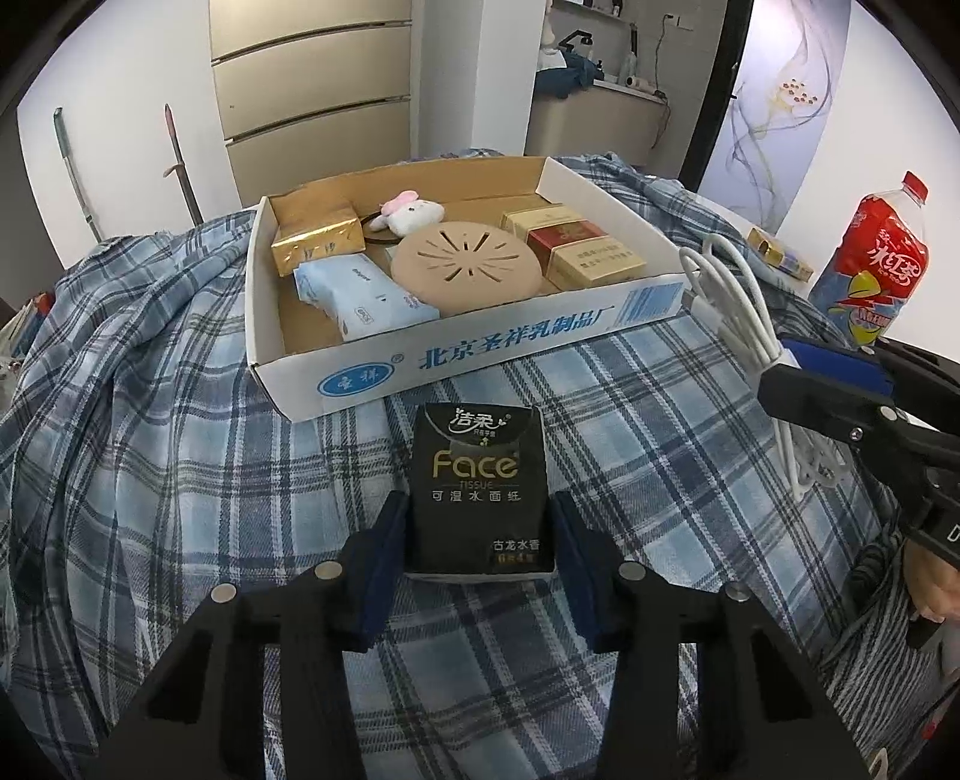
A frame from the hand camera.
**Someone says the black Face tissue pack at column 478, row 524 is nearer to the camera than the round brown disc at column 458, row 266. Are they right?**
yes

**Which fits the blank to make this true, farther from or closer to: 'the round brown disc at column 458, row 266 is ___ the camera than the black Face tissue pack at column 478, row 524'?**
farther from

